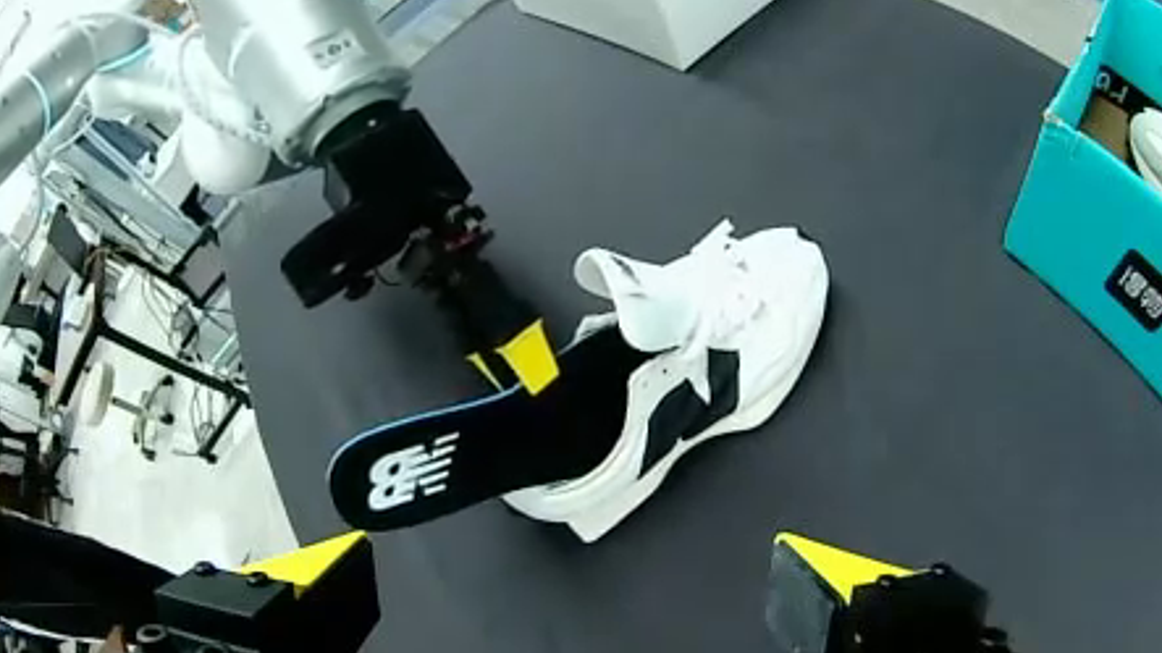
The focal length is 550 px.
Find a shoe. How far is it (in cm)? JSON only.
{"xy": [725, 321], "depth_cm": 35.1}
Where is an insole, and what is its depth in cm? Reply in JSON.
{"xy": [415, 470], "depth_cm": 30.5}
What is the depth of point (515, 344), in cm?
31.2
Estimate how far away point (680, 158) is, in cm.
52.3
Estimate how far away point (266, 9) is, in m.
0.242
